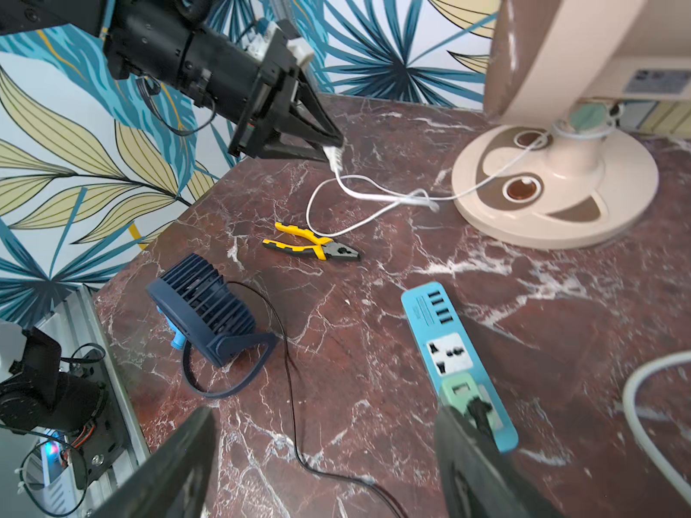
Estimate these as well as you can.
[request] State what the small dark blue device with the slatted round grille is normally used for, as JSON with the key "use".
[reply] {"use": "blowing air to cool people"}
[request] Estimate depth: the power strip seen at (450, 354). I need it in cm. A rough figure will do. Reply in plain English.
[reply] It's about 30cm away.
[request] What depth would a depth sensor at the camera report for the spot at (419, 88), in cm? A rough figure will do. Reply in plain English.
[reply] Looks like 62cm.
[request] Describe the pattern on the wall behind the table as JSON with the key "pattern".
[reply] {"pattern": "large tropical leaves"}
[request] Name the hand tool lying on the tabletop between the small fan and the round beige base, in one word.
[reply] Pliers
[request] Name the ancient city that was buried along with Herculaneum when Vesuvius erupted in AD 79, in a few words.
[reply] Pompeii
